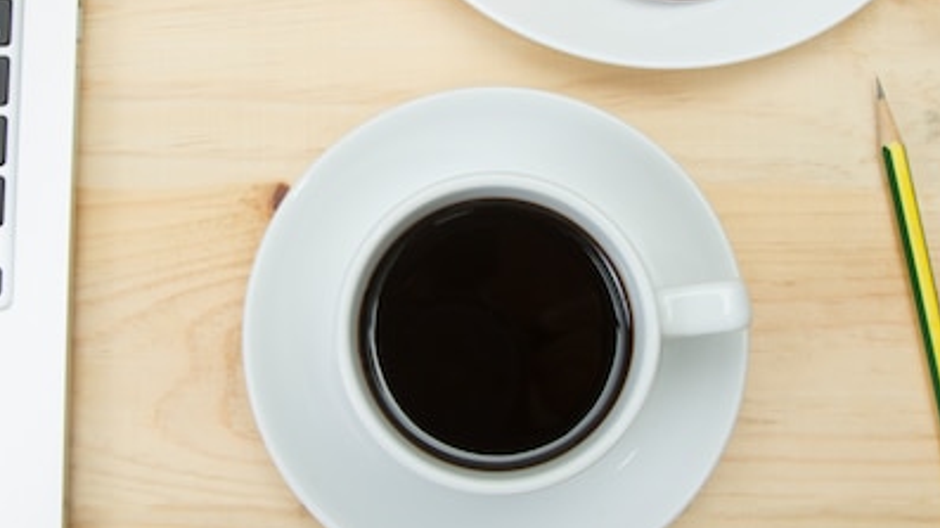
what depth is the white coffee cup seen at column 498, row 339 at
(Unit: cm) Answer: Somewhere near 58.7 cm.
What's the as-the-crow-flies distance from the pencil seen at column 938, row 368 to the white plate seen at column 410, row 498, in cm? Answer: Straight line: 17.3 cm.
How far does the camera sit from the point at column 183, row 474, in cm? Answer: 61.1 cm, roughly.
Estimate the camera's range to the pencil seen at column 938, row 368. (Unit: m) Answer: 0.608 m, roughly.
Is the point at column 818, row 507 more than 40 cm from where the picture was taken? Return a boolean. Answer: True
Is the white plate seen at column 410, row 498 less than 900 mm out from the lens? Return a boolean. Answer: True
